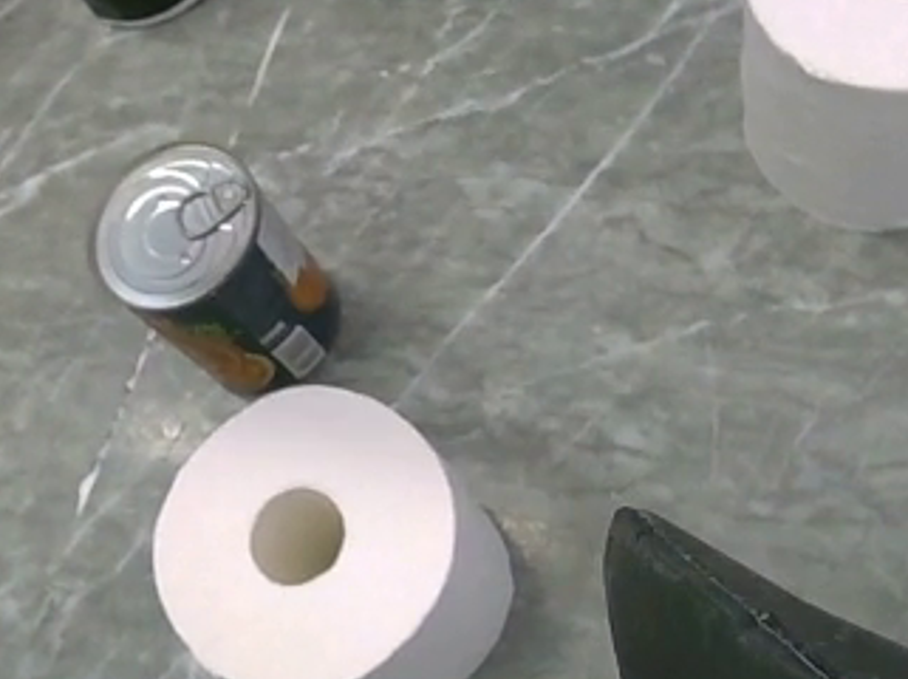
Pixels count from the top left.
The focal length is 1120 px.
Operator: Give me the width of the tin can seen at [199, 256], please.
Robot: 0.067 m
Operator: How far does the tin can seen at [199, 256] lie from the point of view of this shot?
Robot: 0.434 m
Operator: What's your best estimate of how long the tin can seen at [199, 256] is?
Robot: 0.120 m
